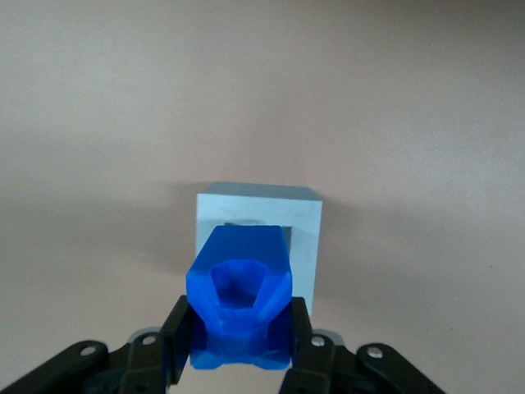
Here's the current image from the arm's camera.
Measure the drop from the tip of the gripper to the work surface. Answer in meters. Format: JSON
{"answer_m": 0.159}

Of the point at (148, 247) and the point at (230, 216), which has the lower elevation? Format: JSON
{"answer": "point at (148, 247)"}

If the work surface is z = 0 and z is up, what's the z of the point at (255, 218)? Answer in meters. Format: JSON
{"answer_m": 0.078}

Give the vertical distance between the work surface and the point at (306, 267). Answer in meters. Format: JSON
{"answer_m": 0.076}

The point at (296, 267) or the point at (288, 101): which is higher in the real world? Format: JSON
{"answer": "point at (296, 267)"}

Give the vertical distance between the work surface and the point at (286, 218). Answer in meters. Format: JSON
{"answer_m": 0.077}

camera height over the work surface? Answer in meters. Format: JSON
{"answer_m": 0.303}

